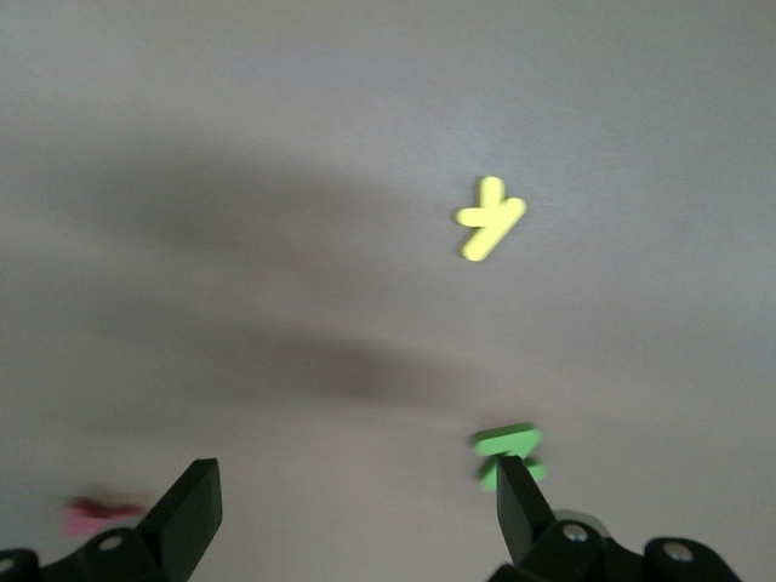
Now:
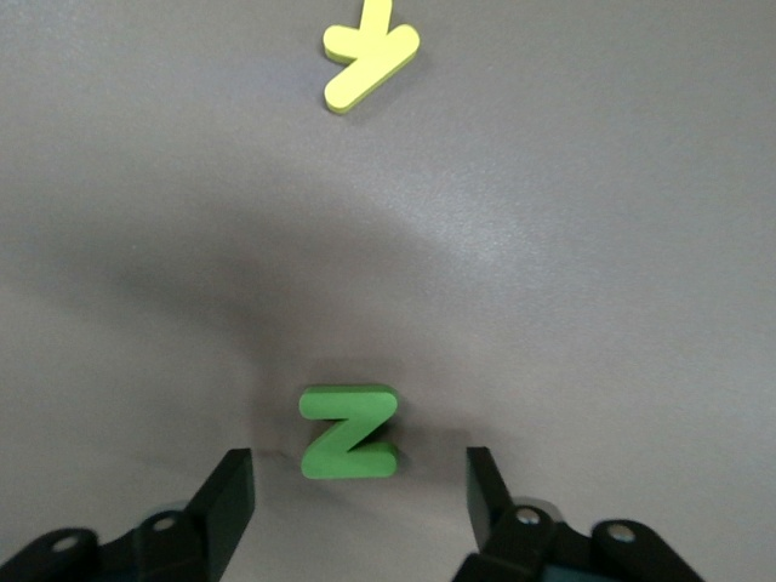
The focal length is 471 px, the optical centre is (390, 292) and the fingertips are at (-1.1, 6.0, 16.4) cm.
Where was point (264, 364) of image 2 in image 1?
[448, 421]
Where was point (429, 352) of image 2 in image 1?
[558, 397]
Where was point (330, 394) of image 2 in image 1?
[494, 436]
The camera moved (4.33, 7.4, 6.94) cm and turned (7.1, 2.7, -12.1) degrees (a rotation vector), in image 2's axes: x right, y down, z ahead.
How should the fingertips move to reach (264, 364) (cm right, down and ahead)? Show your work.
Same point in image 1: (448, 421)
Lens distortion: small
With the camera's turn undone = (448, 421) rotated by (-7.1, -2.7, 12.1) degrees = (392, 493)
Parallax in y = 493 - 364 = 129 px
Pixels from centre = 493 - 292 = 201 px
Depth = (focal length · move down - pixels from centre · move ahead) / parallax = (471 · 7.4 - 201 · 6.94) / 129 = (3485.4 - 1394.94) / 129 = 2090.46 / 129 = 16.2 cm
Right of the camera = (x - centre x) · depth / focal length = (264 - 390) · 16.2 / 471 = -4.3 cm
Down from the camera = (y - centre y) · depth / focal length = (364 - 292) · 16.2 / 471 = 2.5 cm
Offset = (right, down, depth) - fingertips = (-4.3, 2.5, 16.2) - (-1.1, 6.0, 16.4) = (-3.2, -3.5, -0.2) cm
Is that point where the fingertips would close? no
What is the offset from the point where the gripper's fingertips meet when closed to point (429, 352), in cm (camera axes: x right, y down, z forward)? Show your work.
Same point in image 1: (558, 397)
Lens distortion: small
With the camera's turn undone = (558, 397) rotated by (-7.1, -2.7, 12.1) degrees = (507, 490)
Parallax in y = 490 - 352 = 138 px
Pixels from centre = 490 - 292 = 198 px
Depth = (focal length · move down - pixels from centre · move ahead) / parallax = (471 · 7.4 - 198 · 6.94) / 138 = (3485.4 - 1374.12) / 138 = 2111.28 / 138 = 15.3 cm
Right of the camera = (x - centre x) · depth / focal length = (429 - 390) · 15.3 / 471 = 1.3 cm
Down from the camera = (y - centre y) · depth / focal length = (352 - 292) · 15.3 / 471 = 1.9 cm
Offset = (right, down, depth) - fingertips = (1.3, 1.9, 15.3) - (-1.1, 6.0, 16.4) = (2.4, -4.1, -1.1) cm
Is that point where the fingertips would close? no
